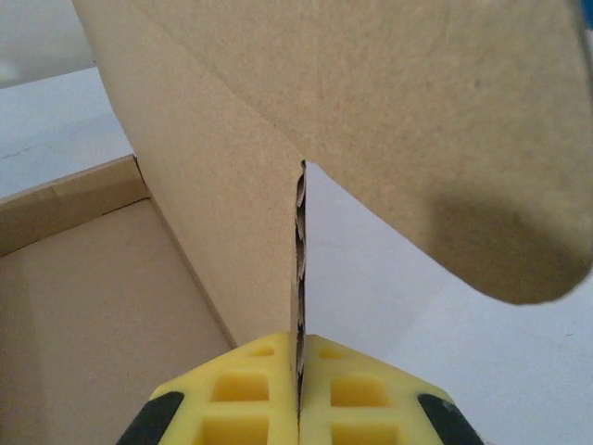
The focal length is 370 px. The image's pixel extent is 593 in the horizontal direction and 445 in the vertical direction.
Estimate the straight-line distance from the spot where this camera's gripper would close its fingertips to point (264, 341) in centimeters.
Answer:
1.3

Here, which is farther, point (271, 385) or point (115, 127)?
point (115, 127)

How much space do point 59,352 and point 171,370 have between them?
0.290ft

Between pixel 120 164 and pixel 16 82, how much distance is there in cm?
46.0

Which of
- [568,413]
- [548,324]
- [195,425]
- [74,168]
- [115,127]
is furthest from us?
[115,127]

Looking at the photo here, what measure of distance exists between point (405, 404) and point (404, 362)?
0.21 metres

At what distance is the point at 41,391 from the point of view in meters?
0.25

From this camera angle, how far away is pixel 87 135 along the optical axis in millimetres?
457

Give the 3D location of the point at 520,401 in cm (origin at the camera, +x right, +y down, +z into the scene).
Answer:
(14.5, 11.5, 23.2)

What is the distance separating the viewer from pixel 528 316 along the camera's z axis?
0.27 meters

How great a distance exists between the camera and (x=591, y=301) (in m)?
0.28

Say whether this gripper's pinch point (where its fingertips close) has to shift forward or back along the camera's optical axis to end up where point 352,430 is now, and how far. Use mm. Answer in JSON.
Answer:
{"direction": "back", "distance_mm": 36}

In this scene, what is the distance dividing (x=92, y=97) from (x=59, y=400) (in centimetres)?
43.2

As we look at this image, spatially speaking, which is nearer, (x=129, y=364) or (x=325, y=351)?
(x=325, y=351)

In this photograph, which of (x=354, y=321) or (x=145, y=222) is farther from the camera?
(x=145, y=222)

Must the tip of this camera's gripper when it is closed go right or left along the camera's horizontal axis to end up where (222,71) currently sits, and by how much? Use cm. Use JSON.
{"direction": "left", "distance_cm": 1.9}

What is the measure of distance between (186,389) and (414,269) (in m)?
0.27

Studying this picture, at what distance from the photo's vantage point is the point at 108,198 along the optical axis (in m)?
0.34

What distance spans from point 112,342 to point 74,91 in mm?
437

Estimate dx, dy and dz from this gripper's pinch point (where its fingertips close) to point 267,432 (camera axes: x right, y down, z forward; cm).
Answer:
(-0.6, 0.0, -3.7)

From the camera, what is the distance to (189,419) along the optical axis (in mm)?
56

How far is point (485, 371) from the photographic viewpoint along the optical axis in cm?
24.5

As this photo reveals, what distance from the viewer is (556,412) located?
0.23 meters

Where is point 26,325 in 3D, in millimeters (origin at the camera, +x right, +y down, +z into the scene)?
(-210, 81, 281)

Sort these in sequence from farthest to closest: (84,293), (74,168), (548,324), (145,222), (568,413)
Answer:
(74,168), (145,222), (84,293), (548,324), (568,413)

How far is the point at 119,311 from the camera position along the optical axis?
0.937ft

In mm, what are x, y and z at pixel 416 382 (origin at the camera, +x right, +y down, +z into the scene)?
(23, 30, 67)
